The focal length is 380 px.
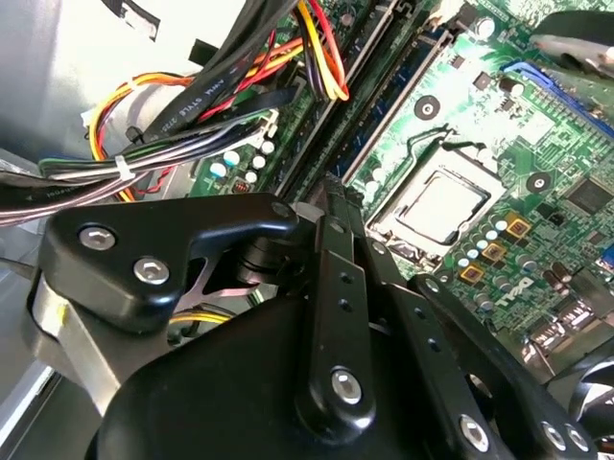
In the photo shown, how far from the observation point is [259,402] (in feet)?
0.201

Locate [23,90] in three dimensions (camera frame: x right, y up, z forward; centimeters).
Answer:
(-14.5, 7.1, 19.4)

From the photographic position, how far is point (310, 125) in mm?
169

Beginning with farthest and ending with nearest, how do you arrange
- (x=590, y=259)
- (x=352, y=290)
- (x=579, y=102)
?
(x=590, y=259) → (x=579, y=102) → (x=352, y=290)

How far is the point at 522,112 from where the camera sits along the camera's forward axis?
17.7cm

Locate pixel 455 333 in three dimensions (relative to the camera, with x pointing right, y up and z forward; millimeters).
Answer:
(42, -29, 106)

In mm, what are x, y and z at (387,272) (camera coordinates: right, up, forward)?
(25, -13, 114)

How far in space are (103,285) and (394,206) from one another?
0.522 ft

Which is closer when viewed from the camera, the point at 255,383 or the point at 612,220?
the point at 255,383

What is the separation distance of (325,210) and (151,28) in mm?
82

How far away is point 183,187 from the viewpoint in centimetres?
20.9

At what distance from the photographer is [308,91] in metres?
0.170

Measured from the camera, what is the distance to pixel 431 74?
0.168m

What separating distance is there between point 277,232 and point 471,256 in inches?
5.76

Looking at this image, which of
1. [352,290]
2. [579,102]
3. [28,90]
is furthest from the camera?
[28,90]

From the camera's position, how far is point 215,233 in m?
0.092

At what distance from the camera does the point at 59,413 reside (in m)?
0.206

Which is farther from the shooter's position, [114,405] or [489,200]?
[489,200]

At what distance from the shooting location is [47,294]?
7.0 cm

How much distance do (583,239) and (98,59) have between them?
10.94 inches

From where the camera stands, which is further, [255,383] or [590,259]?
[590,259]

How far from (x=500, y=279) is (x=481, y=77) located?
0.122m
